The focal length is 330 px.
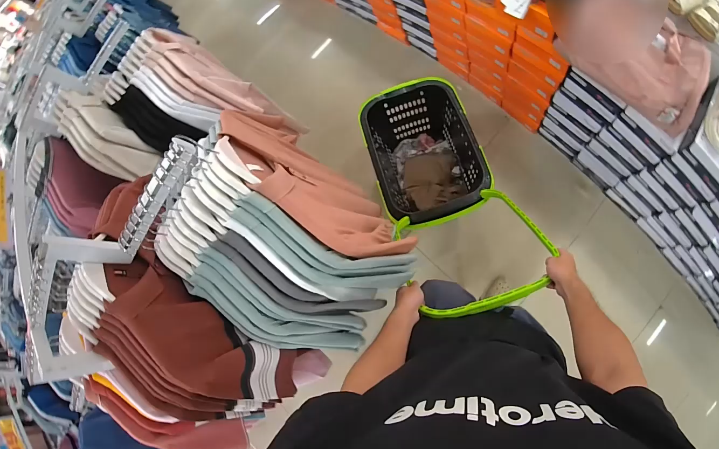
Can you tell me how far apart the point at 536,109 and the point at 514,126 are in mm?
229

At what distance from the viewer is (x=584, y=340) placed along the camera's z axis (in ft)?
1.347

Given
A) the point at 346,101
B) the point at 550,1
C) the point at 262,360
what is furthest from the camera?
the point at 346,101

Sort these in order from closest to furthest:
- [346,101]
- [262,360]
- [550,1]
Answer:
1. [262,360]
2. [550,1]
3. [346,101]

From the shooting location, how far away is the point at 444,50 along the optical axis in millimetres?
1407

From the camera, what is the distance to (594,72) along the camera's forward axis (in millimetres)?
663

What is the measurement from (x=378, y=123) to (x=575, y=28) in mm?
846

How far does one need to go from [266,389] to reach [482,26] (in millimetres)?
1260

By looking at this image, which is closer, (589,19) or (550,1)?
(589,19)

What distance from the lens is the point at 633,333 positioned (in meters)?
1.093

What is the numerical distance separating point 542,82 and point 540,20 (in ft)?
0.987

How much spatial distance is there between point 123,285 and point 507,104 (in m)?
1.559

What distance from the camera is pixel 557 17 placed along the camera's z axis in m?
0.666

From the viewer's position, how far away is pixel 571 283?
52.2cm

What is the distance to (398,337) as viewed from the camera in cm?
57.4

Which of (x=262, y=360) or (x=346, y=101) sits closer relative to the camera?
(x=262, y=360)

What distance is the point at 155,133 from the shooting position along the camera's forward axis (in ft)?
2.440

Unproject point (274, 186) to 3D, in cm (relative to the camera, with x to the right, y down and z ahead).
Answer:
(-13.3, -5.7, 49.6)

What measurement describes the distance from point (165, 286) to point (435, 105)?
1.277 m

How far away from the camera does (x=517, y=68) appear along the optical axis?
1032mm

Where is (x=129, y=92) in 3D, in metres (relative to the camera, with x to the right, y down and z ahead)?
(-0.655, -0.353, 0.700)

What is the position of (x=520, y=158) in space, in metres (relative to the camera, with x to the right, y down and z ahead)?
(0.782, -0.320, 1.451)
